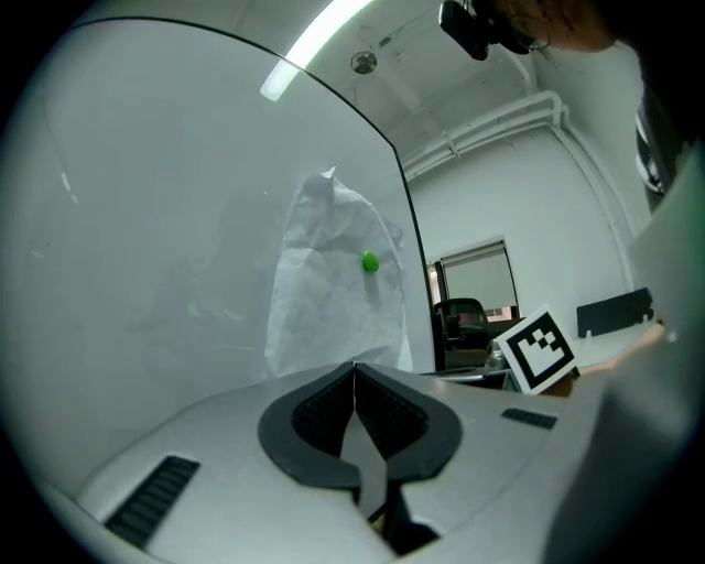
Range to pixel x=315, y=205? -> 0.170 metres
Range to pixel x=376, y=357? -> 0.185 metres
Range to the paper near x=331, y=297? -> 0.162 metres
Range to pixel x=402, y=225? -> 0.345 metres
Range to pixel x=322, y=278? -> 0.159 metres
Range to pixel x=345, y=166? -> 0.239 metres
